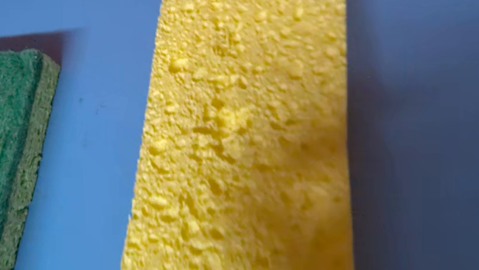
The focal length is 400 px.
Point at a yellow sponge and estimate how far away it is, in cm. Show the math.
Location: (242, 159)
Edge pixels: (136, 174), (348, 168)
Span in the image = sqrt((348 - 136)^2 + (174 - 168)^2) = 212 px
Real span ≈ 7.3 cm
Distance from the camera = focal length * real span / span in the image = 400 * 7.3 / 212 = 13.8 cm
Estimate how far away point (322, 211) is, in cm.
12.2
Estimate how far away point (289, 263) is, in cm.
12.0
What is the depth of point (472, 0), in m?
0.144
